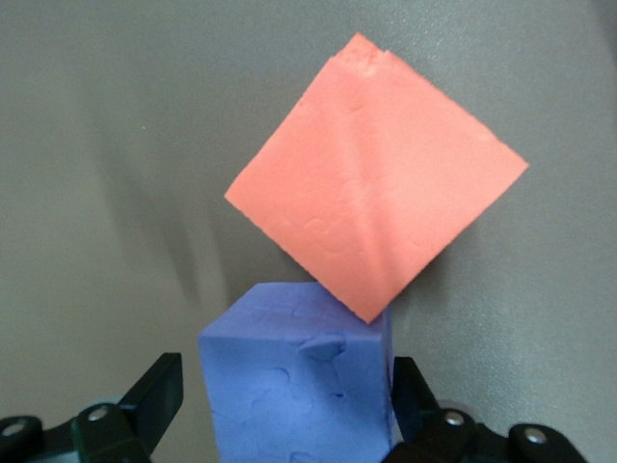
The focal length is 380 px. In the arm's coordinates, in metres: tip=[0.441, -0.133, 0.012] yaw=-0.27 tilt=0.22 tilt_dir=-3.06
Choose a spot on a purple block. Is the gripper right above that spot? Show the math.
Purple block: pixel (299, 370)
Going straight down, the gripper lands at: (288, 376)
Error right in the image ≈ 0.016 m
Error up in the image ≈ 0.026 m
Image right, in the arm's axes = (cos(yaw), sin(yaw)) = (cos(-0.27), sin(-0.27)) = (0.964, -0.267)
Image up, in the arm's axes = (-sin(yaw), cos(yaw)) = (0.267, 0.964)
Move = error right × image right + error up × image up = 0.016 × (0.964, -0.267) + 0.026 × (0.267, 0.964) = (0.022, 0.021) m
New position = tip + move = (0.441, -0.133) + (0.022, 0.021) = (0.463, -0.112) m
Distance to move = √(0.022² + 0.021²) = 0.030 m
Lined up (within 0.02 m)? 0.030 ≥ 0.02, so no
